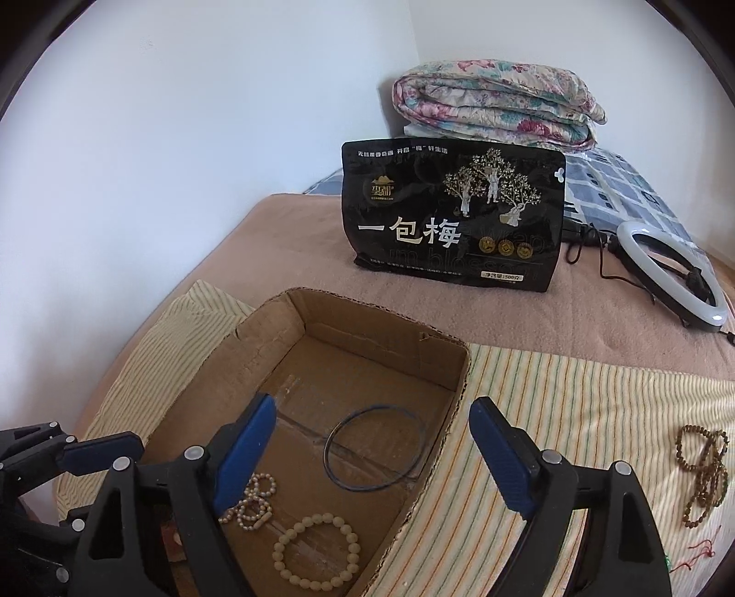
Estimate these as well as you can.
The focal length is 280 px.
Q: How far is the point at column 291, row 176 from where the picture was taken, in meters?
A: 0.578 meters
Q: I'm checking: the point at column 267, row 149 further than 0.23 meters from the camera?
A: yes
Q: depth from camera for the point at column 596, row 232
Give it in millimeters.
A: 298 millimeters
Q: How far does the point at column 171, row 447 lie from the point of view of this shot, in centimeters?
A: 16.3 centimeters
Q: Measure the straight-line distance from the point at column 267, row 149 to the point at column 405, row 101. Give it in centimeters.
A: 58.1 centimeters
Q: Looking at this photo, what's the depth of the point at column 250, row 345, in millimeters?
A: 224 millimeters
